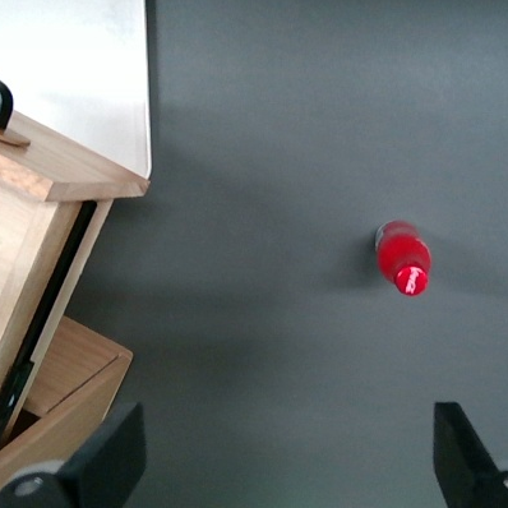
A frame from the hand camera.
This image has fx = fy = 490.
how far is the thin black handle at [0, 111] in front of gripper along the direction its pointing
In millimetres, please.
about 201 mm

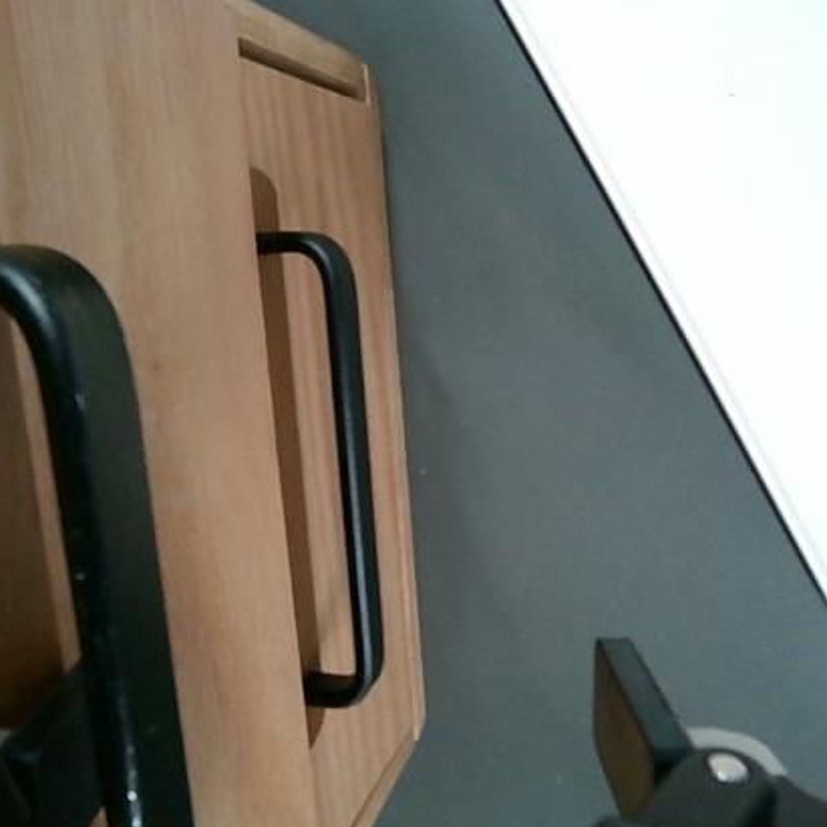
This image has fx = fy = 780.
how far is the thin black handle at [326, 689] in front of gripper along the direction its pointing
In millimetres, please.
about 119 mm

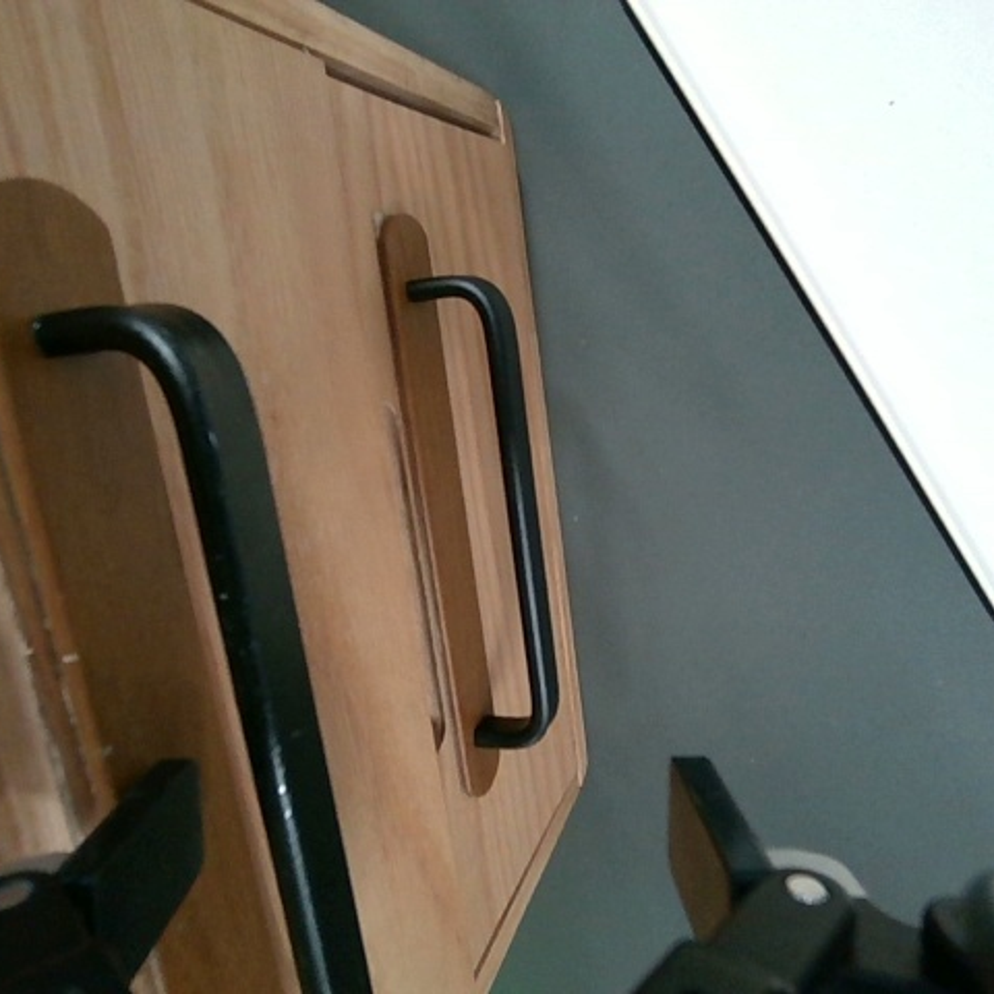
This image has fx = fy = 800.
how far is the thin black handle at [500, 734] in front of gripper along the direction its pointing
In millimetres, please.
about 136 mm

